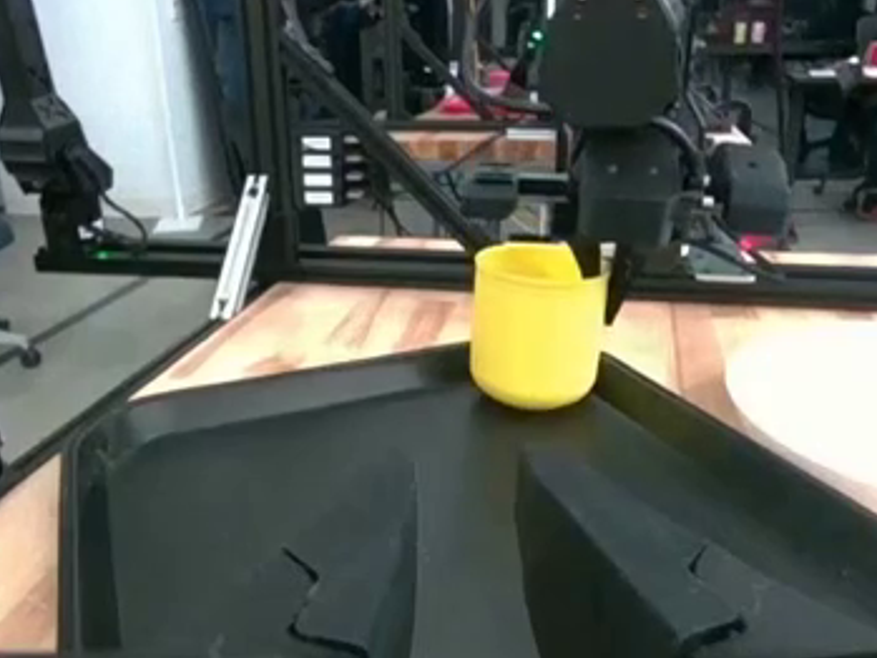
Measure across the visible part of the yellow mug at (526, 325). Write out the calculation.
Physical size ~ 8.1 cm
Endpoints: (474, 322), (602, 330)
Apparent size = sqrt((602 - 474)**2 + (330 - 322)**2) = 128 px
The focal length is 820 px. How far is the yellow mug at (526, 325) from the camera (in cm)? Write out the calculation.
Distance = focal length * physical size / apparent size = 820 * 8.1 / 128 = 51.9 cm
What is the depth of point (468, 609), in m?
0.35
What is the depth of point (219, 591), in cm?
36.8
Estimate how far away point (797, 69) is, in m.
3.57
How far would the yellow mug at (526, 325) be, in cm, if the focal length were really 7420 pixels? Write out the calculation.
Distance = focal length * physical size / apparent size = 7420 * 8.1 / 128 = 469.5 cm
